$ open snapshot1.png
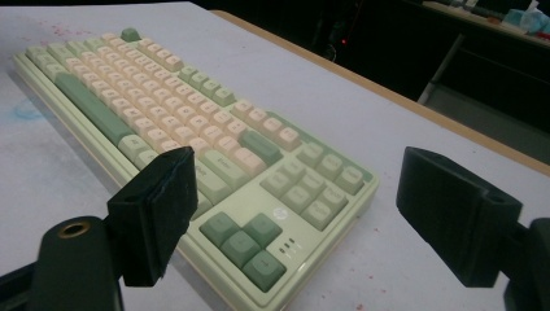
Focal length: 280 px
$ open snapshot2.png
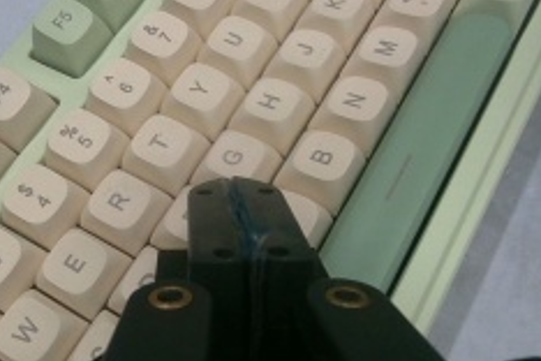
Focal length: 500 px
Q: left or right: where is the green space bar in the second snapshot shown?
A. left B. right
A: B
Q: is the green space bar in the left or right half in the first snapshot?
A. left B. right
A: A
